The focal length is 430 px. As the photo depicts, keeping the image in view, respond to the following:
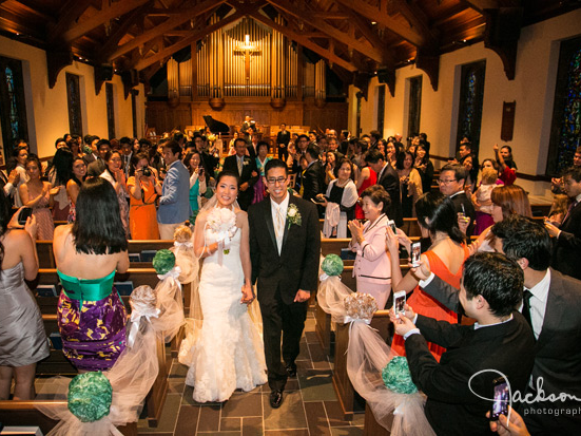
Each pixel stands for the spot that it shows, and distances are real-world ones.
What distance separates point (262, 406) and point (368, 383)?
1.09 meters

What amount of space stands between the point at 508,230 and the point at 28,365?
9.30 ft

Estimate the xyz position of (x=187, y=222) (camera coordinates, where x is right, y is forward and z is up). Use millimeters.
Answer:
(-1197, 4948, -49)

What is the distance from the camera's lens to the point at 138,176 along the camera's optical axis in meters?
5.14

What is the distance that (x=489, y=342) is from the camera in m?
1.60

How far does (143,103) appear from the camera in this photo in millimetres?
19240

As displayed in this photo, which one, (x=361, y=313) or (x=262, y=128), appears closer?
(x=361, y=313)

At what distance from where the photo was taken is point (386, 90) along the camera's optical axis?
15.8 metres

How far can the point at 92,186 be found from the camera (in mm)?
2343

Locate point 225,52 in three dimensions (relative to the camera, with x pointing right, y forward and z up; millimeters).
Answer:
(-3012, 19703, 7607)

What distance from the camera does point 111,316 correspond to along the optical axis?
2485mm

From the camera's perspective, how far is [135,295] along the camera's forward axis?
8.63ft

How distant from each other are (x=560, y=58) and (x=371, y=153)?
407 cm

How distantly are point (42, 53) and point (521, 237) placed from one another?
11148mm

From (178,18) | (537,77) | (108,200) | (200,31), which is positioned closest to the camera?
(108,200)

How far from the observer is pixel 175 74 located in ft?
63.7

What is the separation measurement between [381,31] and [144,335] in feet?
44.3

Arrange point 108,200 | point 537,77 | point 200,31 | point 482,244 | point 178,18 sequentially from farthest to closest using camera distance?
point 200,31 > point 178,18 > point 537,77 > point 482,244 > point 108,200

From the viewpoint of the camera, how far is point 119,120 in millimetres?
15871

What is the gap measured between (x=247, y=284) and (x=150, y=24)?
15623 millimetres

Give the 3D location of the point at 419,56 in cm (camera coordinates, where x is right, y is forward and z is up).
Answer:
(339, 1146, 426)

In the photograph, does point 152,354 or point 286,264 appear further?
point 286,264
